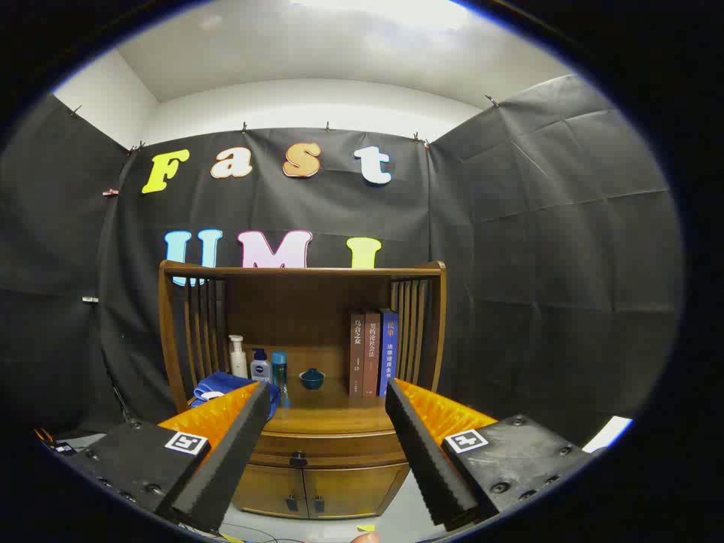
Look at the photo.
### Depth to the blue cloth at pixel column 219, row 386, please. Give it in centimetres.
From where the picture was taken, the blue cloth at pixel column 219, row 386 is about 43.9 cm away.

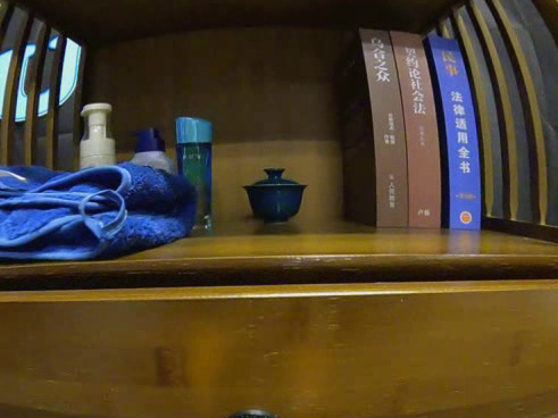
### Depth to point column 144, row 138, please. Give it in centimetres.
From where the picture was taken, point column 144, row 138 is about 42.4 cm away.

